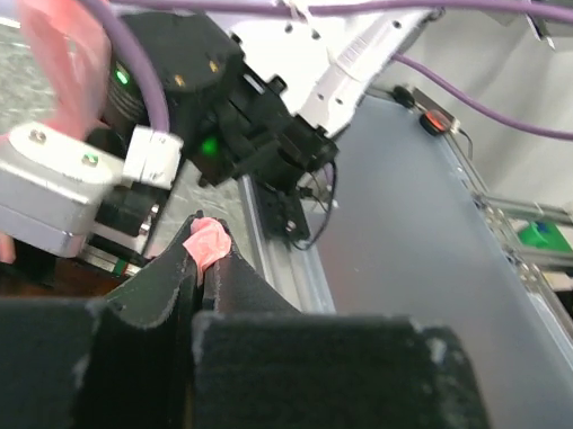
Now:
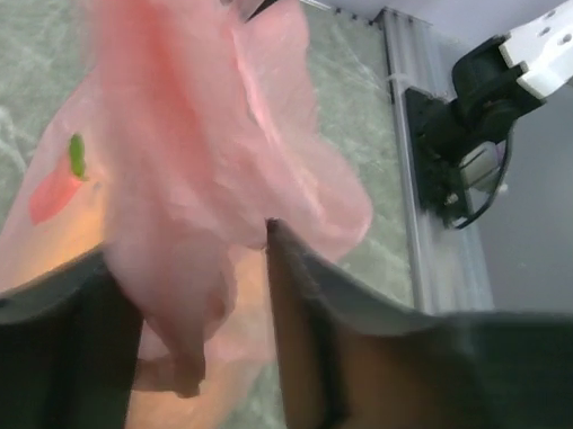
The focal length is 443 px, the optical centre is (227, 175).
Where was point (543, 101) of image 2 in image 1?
[342, 135]
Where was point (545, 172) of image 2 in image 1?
[368, 180]
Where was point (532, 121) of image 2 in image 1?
[354, 135]
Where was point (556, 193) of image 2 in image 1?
[379, 197]
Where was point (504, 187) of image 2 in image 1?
[336, 203]
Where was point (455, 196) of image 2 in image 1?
[292, 223]
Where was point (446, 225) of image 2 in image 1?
[289, 248]
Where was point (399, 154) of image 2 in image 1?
[242, 193]
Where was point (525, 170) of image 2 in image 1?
[351, 182]
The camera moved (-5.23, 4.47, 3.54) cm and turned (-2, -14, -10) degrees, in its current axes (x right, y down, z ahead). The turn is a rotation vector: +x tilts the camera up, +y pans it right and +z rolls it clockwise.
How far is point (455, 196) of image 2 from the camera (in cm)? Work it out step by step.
In image 1: (292, 223)
Lens distortion: small
With the camera's turn undone = (292, 223) rotated by (2, 14, 10) degrees = (399, 231)
Disparity in x = 399 - 455 = -56 px
Pixels from centre = 399 - 227 = 172 px
Depth = (focal length · move right - pixels from centre · move ahead) / disparity = (443 · (-5.23) - 172 · 3.54) / (-56) = (-2316.89 - 608.88) / (-56) = -2925.77 / (-56) = 52.2 cm
